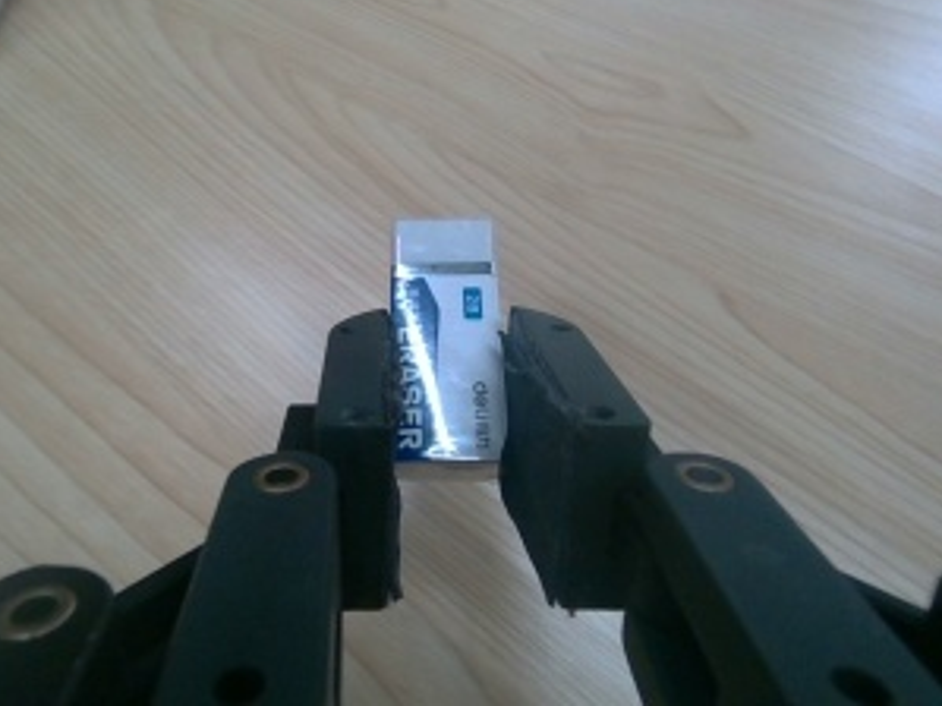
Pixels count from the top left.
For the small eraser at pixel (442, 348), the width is 1.4 centimeters.
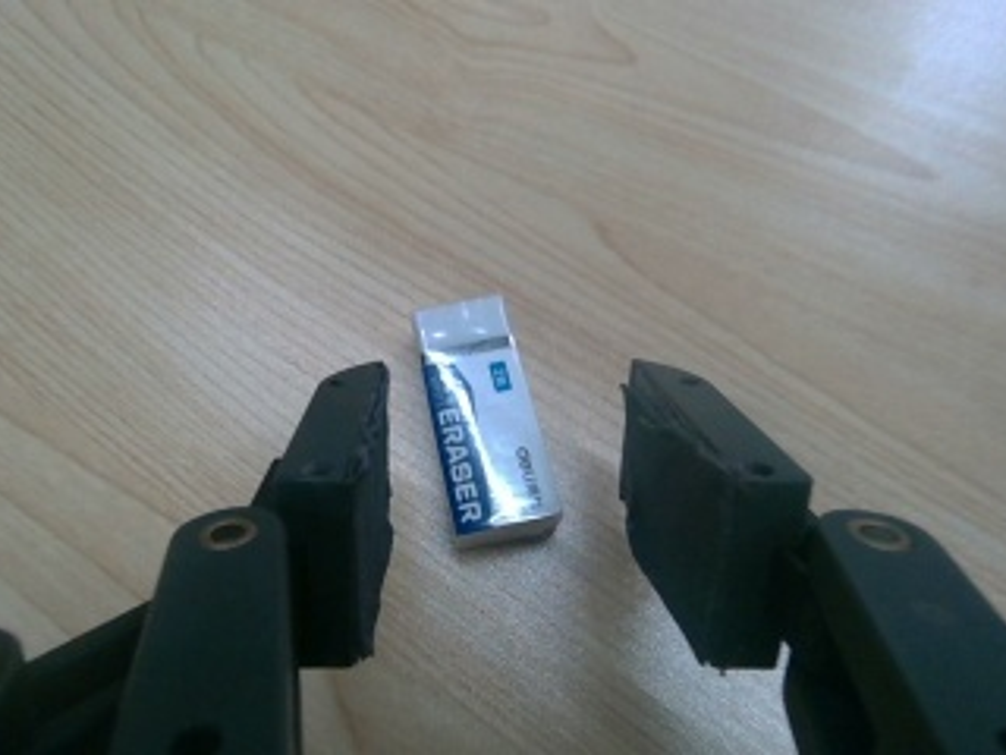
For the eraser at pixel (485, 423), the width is 1.7 centimeters.
